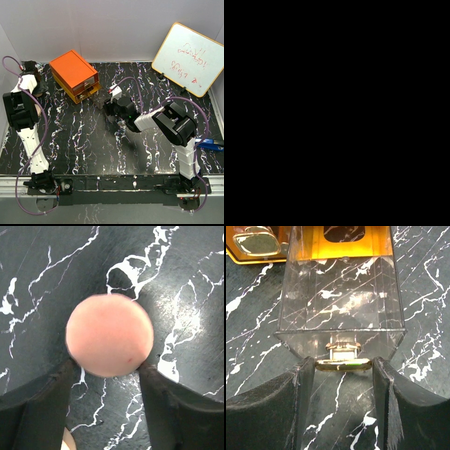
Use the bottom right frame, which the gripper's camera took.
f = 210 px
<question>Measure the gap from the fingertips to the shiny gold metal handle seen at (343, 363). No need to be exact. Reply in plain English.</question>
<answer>approx 9 millimetres</answer>
